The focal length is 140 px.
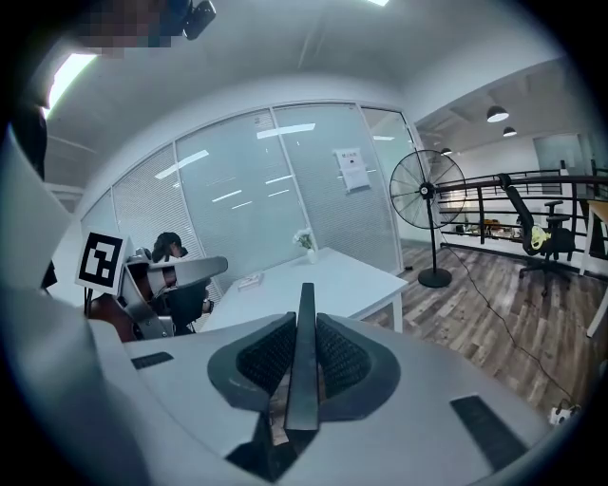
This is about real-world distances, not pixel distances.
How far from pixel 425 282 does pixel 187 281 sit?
1.966m

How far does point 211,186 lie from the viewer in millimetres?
1198

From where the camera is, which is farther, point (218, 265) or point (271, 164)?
point (271, 164)

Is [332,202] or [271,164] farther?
[332,202]

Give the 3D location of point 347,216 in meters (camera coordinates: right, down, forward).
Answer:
(0.452, -0.282, 1.524)

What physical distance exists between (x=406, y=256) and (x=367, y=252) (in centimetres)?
107.5

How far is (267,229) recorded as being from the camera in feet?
4.461

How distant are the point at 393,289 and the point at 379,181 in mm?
1515

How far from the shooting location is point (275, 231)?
1379 millimetres

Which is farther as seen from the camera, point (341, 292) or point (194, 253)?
point (194, 253)

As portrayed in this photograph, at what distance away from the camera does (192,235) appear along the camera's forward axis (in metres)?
1.198

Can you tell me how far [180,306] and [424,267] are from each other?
2.369m

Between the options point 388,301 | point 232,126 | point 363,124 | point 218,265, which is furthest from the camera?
point 363,124

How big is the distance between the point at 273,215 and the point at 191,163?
1035 millimetres

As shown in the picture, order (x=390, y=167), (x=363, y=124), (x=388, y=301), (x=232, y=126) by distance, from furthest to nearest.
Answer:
(x=390, y=167) > (x=363, y=124) > (x=232, y=126) > (x=388, y=301)

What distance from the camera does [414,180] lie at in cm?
119.6

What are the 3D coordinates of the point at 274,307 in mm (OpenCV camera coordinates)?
(-161, 327, 681)

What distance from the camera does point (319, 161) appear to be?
1393mm

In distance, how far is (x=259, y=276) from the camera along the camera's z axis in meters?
1.119

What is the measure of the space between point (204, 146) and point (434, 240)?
263.4cm

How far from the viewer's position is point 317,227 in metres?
1.469

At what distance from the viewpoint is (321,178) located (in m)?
1.420

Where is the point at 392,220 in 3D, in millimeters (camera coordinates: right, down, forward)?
(1107, -280, 1656)
